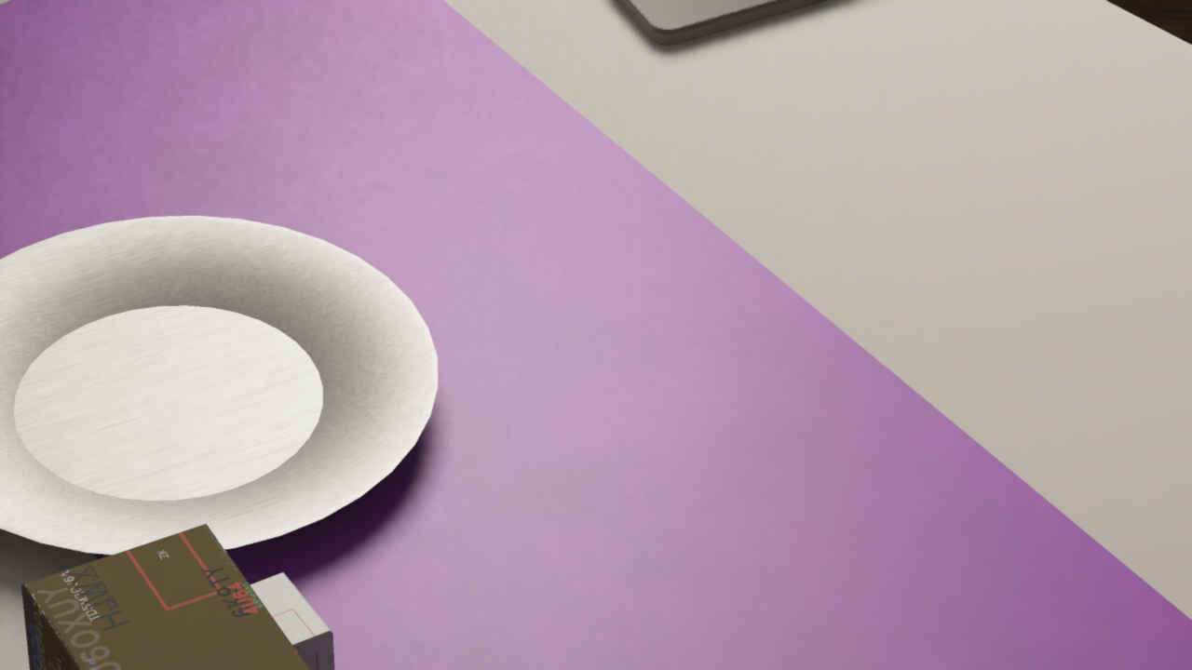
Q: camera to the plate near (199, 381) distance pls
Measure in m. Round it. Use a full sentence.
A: The camera is separated from the plate near (199, 381) by 1.9 m.
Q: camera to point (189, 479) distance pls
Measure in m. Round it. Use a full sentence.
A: The camera is separated from point (189, 479) by 1.8 m.
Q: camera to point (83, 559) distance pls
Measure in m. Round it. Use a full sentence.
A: The camera is separated from point (83, 559) by 1.8 m.
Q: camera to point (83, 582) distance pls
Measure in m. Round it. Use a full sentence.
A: The camera is separated from point (83, 582) by 1.5 m.
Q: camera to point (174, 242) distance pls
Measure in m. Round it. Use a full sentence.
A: The camera is separated from point (174, 242) by 1.9 m.
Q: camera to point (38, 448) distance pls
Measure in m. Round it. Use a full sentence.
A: The camera is separated from point (38, 448) by 1.8 m.
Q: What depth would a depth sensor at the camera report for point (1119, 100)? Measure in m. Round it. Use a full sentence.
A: The z-distance from the camera to point (1119, 100) is 2.0 m.
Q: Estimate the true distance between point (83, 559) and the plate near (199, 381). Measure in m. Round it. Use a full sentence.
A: A string stretched from point (83, 559) to the plate near (199, 381) would measure 0.1 m.
